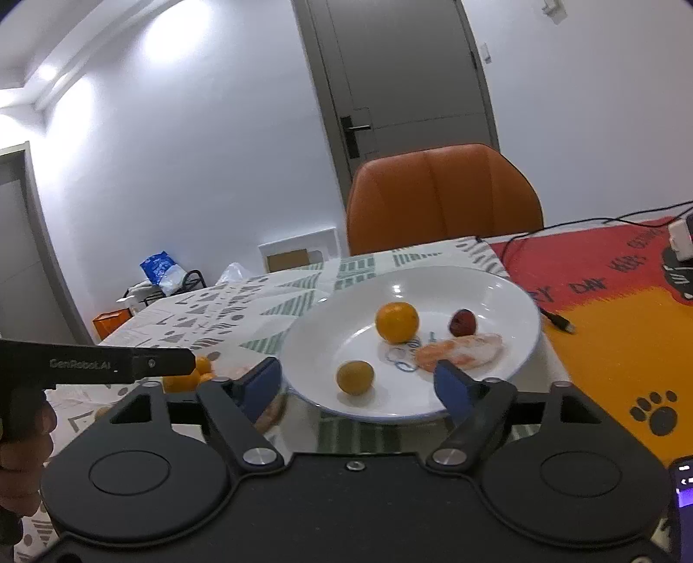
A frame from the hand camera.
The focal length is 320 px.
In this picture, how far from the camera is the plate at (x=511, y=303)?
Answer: 25cm
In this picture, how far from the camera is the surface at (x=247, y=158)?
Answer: 165cm
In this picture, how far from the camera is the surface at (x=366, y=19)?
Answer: 129cm
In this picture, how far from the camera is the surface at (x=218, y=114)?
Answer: 155cm
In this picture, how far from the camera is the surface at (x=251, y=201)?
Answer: 174cm
